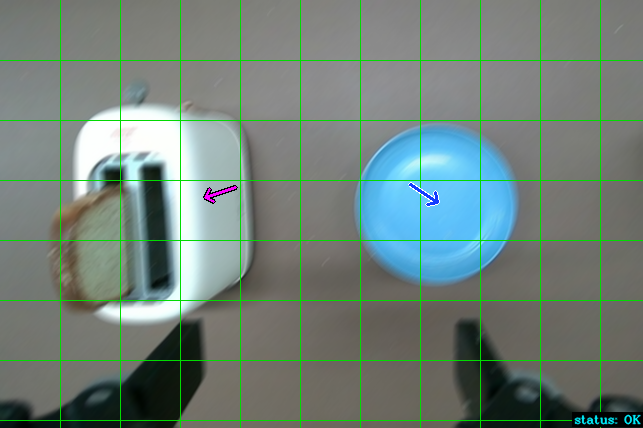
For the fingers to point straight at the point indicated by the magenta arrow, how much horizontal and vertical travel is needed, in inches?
left by 5.9, then up by 0.2

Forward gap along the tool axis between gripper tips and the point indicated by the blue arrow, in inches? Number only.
15.4

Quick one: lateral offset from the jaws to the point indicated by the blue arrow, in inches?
right by 4.4

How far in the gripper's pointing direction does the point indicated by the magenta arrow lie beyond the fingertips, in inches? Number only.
11.3

